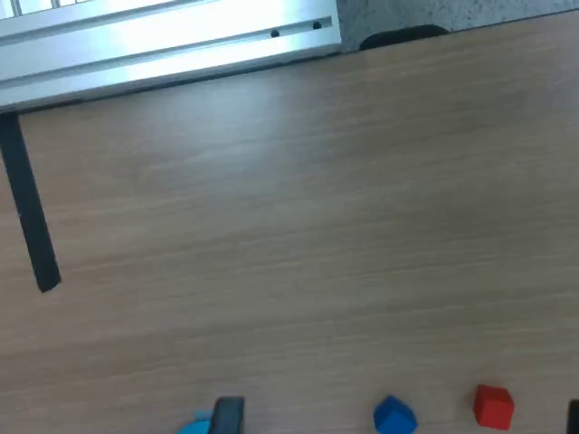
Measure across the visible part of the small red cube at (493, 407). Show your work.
Real size ≈ 3.2 cm
Edges: (474, 403), (513, 411)
Size in the image = √((513 - 474)² + (411 - 403)²) = 40 px
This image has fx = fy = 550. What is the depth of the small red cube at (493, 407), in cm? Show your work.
Distance from the camera = focal length · real size / size in the image = 550 · 3.2 / 40 = 44.0 cm
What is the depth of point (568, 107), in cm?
43.2
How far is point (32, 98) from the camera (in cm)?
43.1
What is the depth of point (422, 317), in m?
0.479
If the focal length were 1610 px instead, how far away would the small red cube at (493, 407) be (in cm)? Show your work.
Distance from the camera = focal length · real size / size in the image = 1610 · 3.2 / 40 = 128.8 cm
